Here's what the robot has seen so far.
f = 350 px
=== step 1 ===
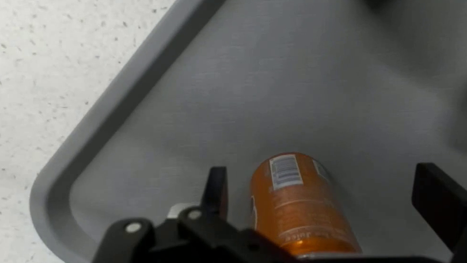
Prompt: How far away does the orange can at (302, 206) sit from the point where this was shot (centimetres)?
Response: Approx. 18.0 centimetres

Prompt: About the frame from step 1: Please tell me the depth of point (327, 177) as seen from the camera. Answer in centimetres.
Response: Approx. 23.2 centimetres

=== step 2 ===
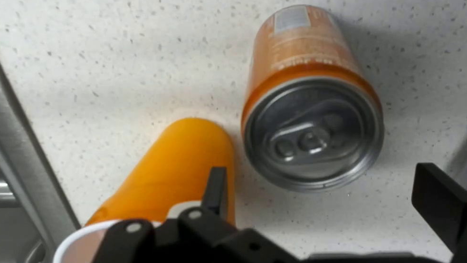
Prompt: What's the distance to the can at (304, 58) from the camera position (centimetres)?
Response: Approx. 12.9 centimetres

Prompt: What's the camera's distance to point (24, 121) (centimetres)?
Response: Approx. 27.3 centimetres

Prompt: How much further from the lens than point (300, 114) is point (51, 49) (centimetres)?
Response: Approx. 11.0 centimetres

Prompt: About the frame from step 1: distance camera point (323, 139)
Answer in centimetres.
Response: Approx. 24.0 centimetres

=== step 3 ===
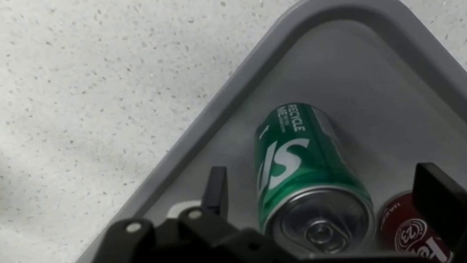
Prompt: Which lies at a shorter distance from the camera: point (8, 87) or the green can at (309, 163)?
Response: The green can at (309, 163)

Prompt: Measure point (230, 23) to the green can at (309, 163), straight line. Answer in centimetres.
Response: Approx. 11.2 centimetres

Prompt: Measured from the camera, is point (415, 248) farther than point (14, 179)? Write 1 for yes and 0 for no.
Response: 0

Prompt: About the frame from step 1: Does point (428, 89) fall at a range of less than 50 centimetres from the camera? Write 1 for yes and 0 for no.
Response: 1

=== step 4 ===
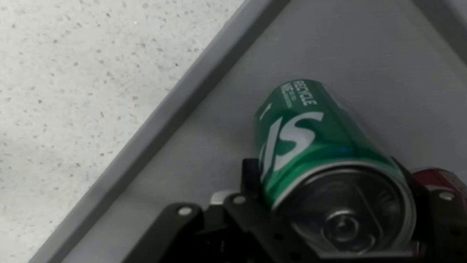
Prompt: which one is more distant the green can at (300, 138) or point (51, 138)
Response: Point (51, 138)

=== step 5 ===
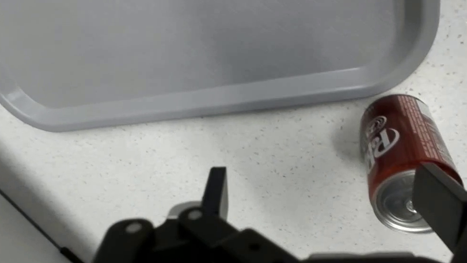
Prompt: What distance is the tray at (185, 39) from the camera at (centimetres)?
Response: Approx. 30.1 centimetres

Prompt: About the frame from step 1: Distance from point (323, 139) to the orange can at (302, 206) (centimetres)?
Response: Approx. 7.4 centimetres

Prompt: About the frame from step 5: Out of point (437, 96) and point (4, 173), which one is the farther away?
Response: Point (4, 173)

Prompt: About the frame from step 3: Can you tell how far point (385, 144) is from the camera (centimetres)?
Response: Approx. 25.7 centimetres

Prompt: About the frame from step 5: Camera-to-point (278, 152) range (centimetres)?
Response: Approx. 34.1 centimetres

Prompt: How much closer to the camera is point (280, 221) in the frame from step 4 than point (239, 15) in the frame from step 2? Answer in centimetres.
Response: 11.0 centimetres

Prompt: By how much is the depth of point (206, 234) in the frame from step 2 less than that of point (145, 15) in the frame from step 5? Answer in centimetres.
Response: 19.7 centimetres

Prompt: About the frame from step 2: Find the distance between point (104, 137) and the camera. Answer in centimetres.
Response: Approx. 27.3 centimetres

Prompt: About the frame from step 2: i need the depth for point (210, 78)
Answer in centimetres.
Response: Approx. 23.7 centimetres

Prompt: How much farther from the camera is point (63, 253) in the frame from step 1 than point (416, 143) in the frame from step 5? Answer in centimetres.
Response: 4.6 centimetres

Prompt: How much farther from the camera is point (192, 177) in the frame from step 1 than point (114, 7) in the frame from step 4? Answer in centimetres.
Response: 4.3 centimetres

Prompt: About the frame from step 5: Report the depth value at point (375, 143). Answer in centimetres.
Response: Approx. 24.3 centimetres

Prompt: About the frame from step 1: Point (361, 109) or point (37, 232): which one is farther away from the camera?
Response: Point (37, 232)

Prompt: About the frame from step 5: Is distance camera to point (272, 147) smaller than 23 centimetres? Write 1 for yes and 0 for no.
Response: 0

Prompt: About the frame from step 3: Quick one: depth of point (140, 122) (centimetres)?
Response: Approx. 26.1 centimetres

